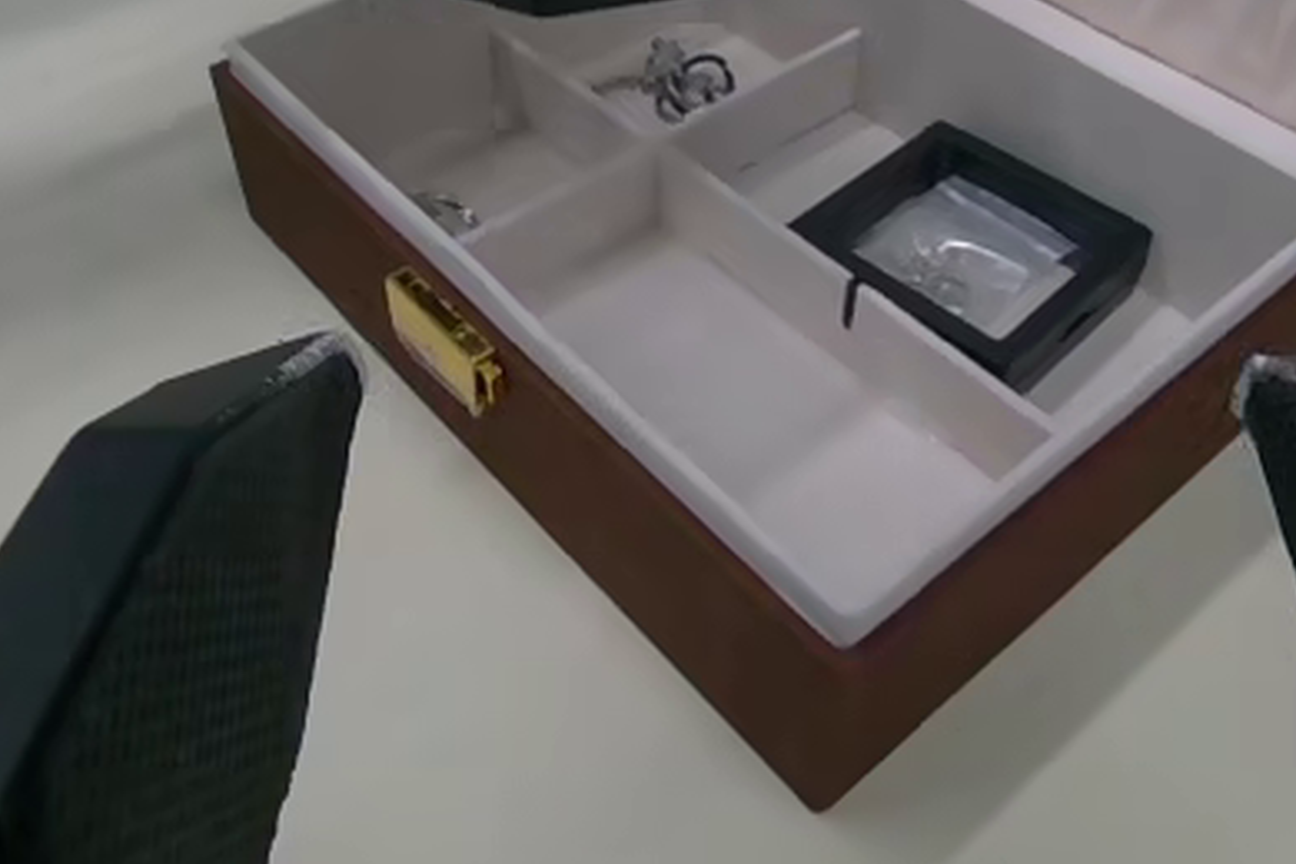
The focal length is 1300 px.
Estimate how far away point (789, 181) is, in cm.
36.6
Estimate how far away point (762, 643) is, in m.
0.23
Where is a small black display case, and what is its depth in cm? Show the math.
Location: (985, 247)
Opposite edges: (846, 189), (1105, 318)
Size in the image = √((1105 - 846)² + (318 - 189)²) = 289 px
Actual size ≈ 7.2 cm
Depth = focal length · actual size / size in the image = 1300 · 7.2 / 289 = 32.4 cm
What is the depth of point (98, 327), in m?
0.33
